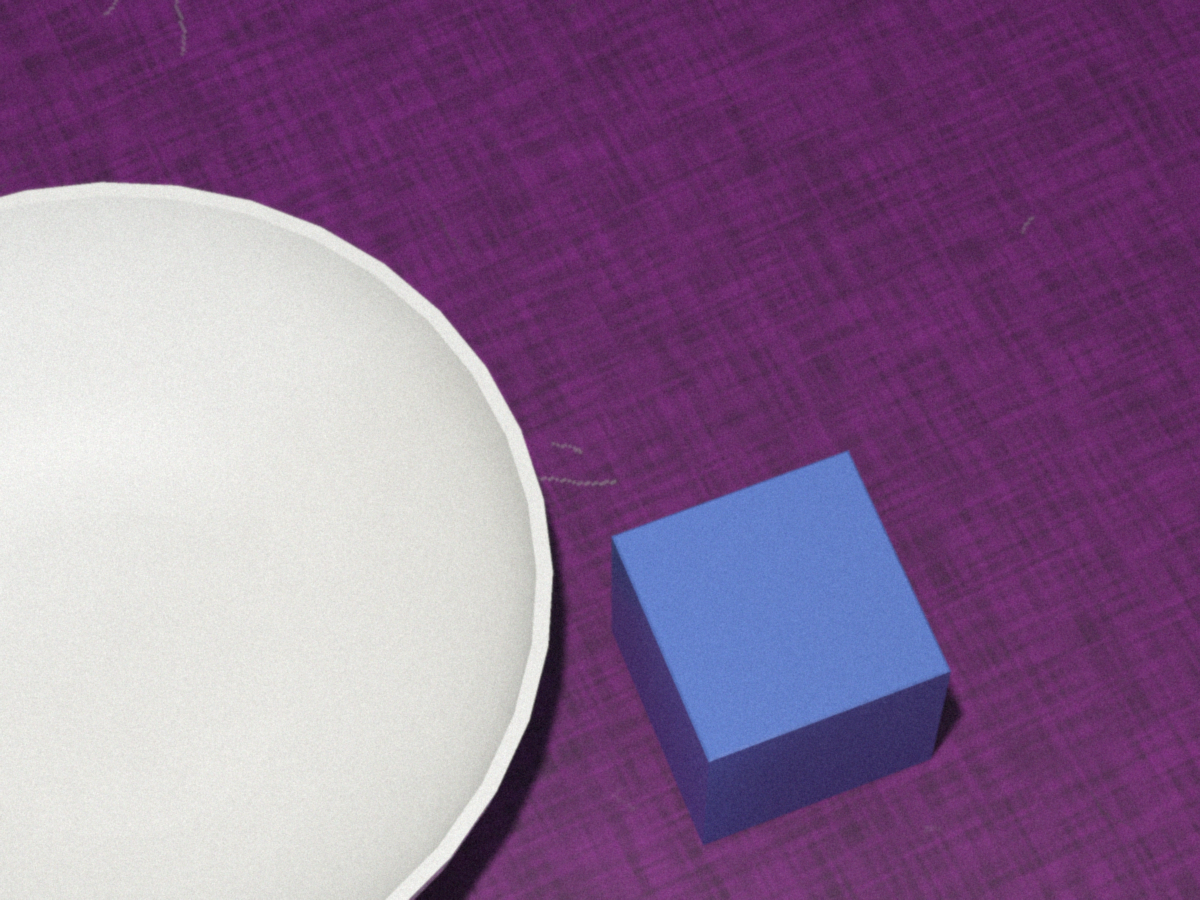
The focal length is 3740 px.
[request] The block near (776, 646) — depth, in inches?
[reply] 27.6in
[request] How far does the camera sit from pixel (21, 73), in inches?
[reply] 31.9in
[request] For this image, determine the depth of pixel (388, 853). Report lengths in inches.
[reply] 28.2in
